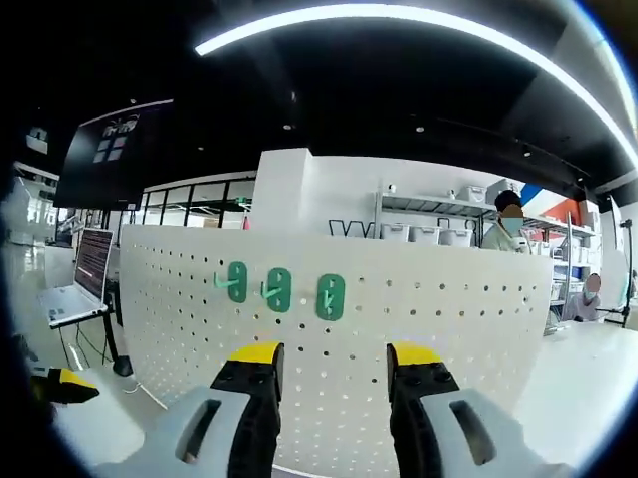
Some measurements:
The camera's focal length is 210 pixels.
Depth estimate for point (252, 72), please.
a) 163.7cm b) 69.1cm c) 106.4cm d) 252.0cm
a
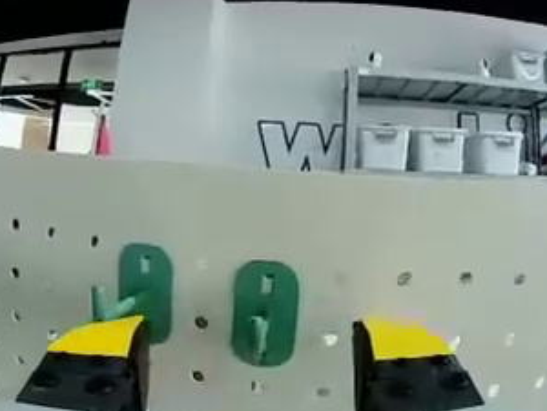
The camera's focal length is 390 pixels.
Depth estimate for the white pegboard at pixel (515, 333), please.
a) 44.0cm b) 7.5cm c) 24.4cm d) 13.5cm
d
